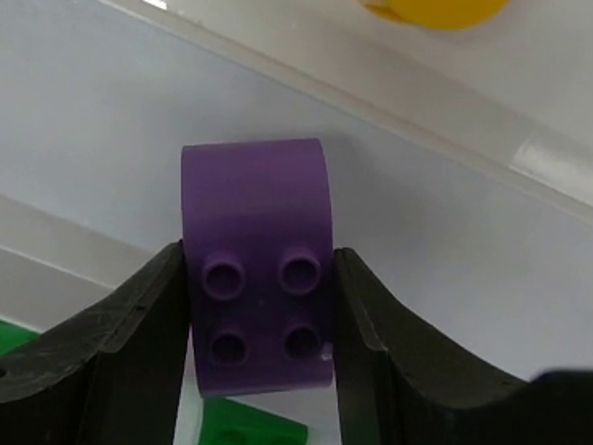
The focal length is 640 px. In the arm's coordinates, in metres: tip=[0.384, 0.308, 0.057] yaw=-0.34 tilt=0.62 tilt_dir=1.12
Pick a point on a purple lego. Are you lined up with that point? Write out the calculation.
Purple lego: at (256, 199)
Spot straight below the gripper: (260, 261)
Error right in the picture ≈ -0.001 m
Error up in the picture ≈ 0.019 m
Picture right, in the arm's axes = (cos(yaw), sin(yaw)) = (cos(-0.34), sin(-0.34)) = (0.943, -0.333)
Picture up, in the arm's axes = (-sin(yaw), cos(yaw)) = (0.333, 0.943)
Move = error right * picture right + error up * picture up = -0.001 * (0.943, -0.333) + 0.019 * (0.333, 0.943) = (0.005, 0.018) m
Goal = tip + move = (0.384, 0.308) + (0.005, 0.018) = (0.389, 0.326) m
Distance to move = sqrt(0.005^2 + 0.018^2) = 0.019 m
Lined up (within 0.02 m)? 0.019 < 0.02, so yes
